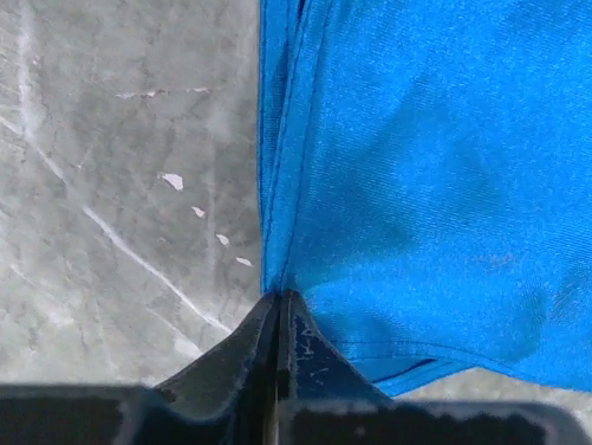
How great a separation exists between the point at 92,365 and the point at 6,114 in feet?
0.260

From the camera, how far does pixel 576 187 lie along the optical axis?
0.466 feet

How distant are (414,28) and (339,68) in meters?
0.019

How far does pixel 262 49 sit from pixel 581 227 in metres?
0.105

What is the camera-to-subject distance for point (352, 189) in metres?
0.137

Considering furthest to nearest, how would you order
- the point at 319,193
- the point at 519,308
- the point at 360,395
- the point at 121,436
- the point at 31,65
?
1. the point at 519,308
2. the point at 319,193
3. the point at 31,65
4. the point at 360,395
5. the point at 121,436

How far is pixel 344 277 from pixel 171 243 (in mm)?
50

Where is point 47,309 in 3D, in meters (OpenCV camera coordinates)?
(-0.071, 0.025, 0.146)

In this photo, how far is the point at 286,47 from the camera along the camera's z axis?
0.120 metres

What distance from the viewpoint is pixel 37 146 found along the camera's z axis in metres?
0.123

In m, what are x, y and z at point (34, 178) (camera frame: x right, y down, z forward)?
(-0.065, -0.011, 0.127)

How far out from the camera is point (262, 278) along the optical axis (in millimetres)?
146

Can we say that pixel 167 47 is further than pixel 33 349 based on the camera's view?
No

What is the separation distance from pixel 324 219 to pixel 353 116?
1.14 inches

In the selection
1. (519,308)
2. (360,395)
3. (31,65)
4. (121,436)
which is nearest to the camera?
(121,436)

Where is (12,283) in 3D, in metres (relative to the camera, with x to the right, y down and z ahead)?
(-0.078, 0.017, 0.140)

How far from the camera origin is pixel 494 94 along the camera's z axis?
0.128m

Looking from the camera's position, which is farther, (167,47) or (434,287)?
(434,287)

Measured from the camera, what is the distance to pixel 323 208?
0.138 m

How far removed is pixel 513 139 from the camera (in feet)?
0.439

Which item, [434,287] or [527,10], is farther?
[434,287]

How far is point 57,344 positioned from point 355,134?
0.107 m

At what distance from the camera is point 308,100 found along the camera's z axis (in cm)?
12.4
